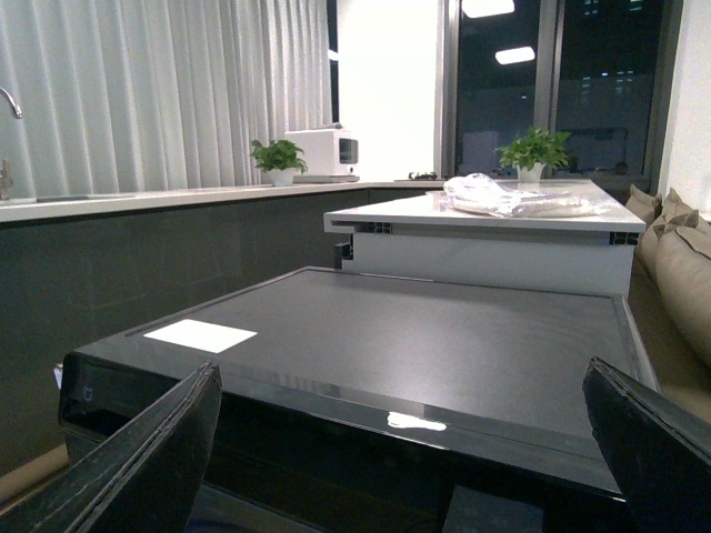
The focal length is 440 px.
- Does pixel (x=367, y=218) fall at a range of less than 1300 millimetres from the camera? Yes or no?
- yes
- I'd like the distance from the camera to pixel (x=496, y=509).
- approx. 27.8 centimetres
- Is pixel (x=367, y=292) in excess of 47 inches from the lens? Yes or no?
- no
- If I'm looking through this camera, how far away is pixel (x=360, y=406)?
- approx. 35.7 centimetres
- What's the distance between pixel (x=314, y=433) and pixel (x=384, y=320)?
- approx. 27.5 centimetres
